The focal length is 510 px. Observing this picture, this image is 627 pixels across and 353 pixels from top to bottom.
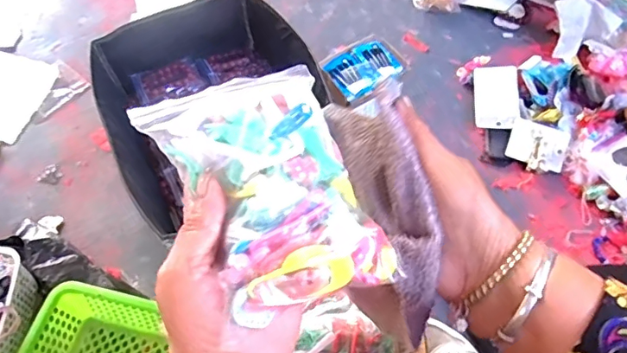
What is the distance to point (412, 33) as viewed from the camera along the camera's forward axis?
112.5 centimetres

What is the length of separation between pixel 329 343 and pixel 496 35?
0.876 metres

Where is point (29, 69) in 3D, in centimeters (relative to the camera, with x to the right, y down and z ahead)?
(-60.4, -22.7, 109.3)

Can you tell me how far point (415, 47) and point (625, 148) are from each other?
1.455 feet

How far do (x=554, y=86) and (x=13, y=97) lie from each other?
1080 millimetres

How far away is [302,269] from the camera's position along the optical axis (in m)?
0.261

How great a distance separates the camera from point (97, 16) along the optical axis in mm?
1185

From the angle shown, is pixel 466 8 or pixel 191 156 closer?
pixel 191 156

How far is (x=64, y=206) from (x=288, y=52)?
49.4cm

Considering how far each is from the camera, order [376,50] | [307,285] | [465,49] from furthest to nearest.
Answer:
[465,49], [376,50], [307,285]

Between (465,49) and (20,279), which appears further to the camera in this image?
(465,49)

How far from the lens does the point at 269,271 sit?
25.9cm

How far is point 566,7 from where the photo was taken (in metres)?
1.027

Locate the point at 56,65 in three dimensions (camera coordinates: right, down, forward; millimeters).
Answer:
(-549, -237, 1098)

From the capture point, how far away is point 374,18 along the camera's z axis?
3.840ft

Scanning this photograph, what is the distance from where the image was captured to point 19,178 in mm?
961

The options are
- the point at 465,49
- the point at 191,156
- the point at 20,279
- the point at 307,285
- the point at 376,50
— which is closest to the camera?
the point at 307,285

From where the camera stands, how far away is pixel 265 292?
0.256 m

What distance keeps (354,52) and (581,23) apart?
48.6cm

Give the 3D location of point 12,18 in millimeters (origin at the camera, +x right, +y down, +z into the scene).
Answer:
(-696, -364, 1188)

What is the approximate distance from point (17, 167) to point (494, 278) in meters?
0.956

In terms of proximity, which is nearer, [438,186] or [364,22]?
[438,186]

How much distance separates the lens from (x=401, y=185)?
30.2 cm
